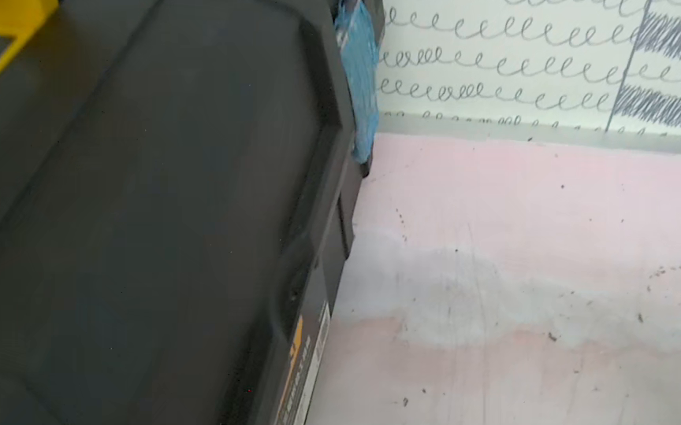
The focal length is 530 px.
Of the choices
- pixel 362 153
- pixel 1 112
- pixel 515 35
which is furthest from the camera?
pixel 515 35

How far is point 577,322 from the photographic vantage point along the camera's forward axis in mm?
301

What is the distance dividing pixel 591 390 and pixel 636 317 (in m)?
0.057

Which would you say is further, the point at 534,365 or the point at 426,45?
the point at 426,45

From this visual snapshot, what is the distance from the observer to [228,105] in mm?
186

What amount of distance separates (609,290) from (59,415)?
29.7 cm

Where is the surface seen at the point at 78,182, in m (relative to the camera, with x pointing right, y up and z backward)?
(-0.069, 0.007, -0.156)

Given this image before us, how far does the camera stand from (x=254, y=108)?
0.642ft

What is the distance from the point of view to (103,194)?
0.153m

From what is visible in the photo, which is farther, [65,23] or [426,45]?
[426,45]

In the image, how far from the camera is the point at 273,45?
0.210m

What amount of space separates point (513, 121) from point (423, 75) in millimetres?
84

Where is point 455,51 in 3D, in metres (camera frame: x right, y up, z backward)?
(0.090, 0.114, -0.405)

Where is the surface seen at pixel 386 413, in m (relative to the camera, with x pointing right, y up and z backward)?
(0.027, -0.104, -0.286)

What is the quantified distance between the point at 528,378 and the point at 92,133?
239mm

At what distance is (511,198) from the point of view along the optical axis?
0.366 meters

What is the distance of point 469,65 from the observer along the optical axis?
1.341 ft

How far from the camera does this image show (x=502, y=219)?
357 mm

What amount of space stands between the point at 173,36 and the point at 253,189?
54 mm

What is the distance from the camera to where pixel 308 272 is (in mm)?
226

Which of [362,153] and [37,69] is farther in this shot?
[362,153]

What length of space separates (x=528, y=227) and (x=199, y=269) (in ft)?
0.826

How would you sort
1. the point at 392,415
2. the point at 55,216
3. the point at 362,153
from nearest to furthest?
the point at 55,216 < the point at 392,415 < the point at 362,153
